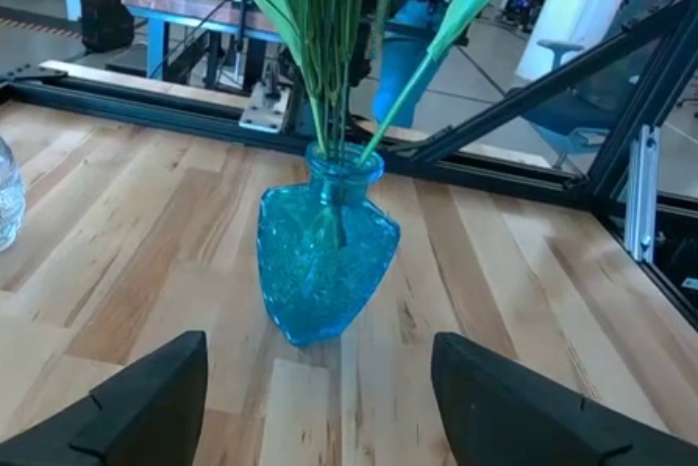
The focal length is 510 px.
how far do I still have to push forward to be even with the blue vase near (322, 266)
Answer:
~183 millimetres
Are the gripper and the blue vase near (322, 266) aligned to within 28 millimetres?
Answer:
no
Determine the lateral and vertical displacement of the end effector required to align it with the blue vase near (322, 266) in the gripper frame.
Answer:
14 millimetres to the right and 44 millimetres down
